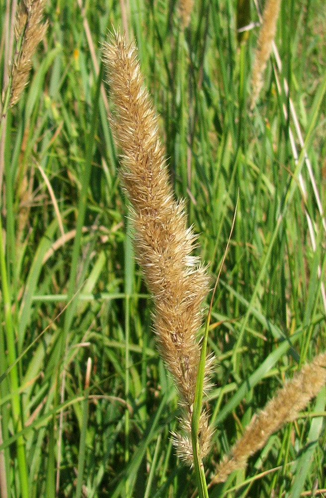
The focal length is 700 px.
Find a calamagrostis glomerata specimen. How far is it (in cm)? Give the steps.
Location: (160, 233)
Endpoints: (119, 33), (202, 454)
Apparent size = √((202 - 119)² + (454 - 33)²) = 429 px
Real size ≈ 17.5 cm
Distance from the camera = focal length · real size / apparent size = 700 · 17.5 / 429 = 28.6 cm
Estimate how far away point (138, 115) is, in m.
0.276
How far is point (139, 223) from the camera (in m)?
0.286
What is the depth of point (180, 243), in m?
0.289
